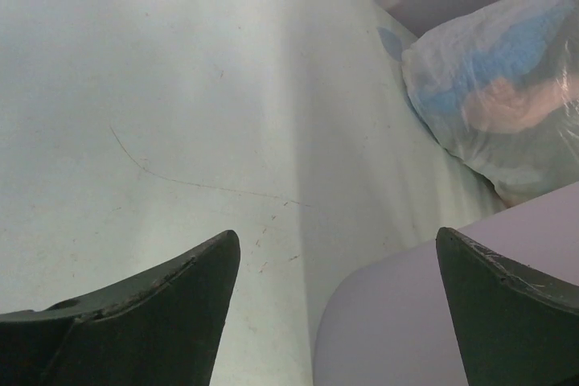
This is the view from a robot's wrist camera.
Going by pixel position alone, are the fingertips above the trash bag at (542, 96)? No.
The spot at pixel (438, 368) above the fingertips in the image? No.
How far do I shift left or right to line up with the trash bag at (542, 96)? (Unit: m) 0.236 m to the right.
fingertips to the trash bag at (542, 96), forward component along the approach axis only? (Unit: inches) About 10.1 in.
